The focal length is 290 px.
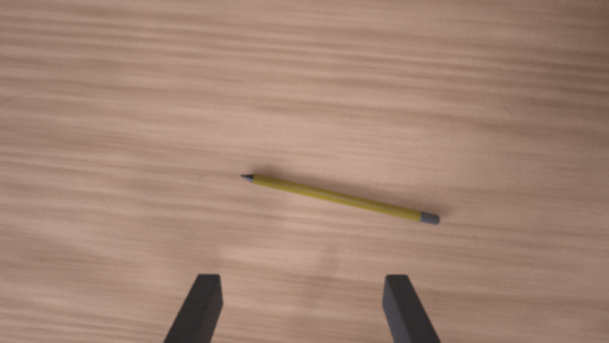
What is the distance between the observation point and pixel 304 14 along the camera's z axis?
0.157 m

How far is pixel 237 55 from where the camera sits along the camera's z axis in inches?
6.58

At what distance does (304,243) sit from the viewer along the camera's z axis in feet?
0.694

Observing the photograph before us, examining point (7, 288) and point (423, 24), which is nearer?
point (423, 24)

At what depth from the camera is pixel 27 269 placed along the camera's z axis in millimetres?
236

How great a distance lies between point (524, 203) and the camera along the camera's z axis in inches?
7.49

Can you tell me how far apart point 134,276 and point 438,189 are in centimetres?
24.1

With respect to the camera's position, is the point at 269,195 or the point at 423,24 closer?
the point at 423,24

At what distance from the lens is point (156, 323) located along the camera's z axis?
0.821ft

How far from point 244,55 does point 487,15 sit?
13.4 cm

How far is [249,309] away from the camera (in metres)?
0.238

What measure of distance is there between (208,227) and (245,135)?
0.251ft

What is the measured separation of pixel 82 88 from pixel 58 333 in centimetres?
23.3

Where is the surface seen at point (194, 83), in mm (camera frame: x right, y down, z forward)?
(-66, -53, 174)

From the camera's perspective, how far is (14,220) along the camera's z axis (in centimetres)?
21.9

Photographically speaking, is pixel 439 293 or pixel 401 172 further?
pixel 439 293

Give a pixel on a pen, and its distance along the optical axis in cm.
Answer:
(343,198), 18.9 cm

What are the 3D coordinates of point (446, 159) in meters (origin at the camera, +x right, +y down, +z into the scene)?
(0.090, -0.008, 0.182)
